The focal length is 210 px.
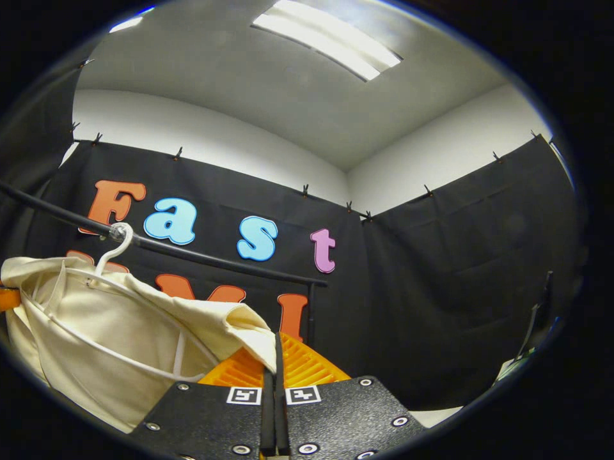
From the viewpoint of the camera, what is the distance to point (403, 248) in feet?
4.041

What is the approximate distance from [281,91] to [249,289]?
2.018 meters

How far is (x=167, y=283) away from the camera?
642 millimetres

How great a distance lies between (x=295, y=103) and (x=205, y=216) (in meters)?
1.711

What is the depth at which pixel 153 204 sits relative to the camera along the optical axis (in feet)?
2.393

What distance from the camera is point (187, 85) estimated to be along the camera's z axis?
53.97 inches

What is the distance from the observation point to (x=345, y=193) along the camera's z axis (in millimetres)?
2315

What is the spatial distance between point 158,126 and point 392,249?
7.126 feet

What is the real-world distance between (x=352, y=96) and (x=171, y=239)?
212.4cm

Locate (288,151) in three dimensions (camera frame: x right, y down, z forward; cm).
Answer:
(-16.5, -94.8, 205.5)

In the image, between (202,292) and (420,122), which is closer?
(202,292)

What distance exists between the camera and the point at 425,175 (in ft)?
5.521

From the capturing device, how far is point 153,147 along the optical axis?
1.181 meters

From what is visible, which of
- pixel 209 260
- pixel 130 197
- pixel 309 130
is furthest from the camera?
pixel 309 130

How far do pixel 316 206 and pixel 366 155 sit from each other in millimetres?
1537

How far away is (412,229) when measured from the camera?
124.4 centimetres

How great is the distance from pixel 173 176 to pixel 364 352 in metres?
1.552

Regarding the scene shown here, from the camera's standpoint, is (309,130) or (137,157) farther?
(309,130)

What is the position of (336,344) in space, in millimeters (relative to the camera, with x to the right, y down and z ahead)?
(189, 685, 941)

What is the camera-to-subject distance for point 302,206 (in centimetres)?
120.5

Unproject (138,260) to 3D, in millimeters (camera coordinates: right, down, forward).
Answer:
(-657, 140, 606)

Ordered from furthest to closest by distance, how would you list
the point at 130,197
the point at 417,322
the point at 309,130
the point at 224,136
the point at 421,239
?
the point at 309,130
the point at 224,136
the point at 421,239
the point at 417,322
the point at 130,197
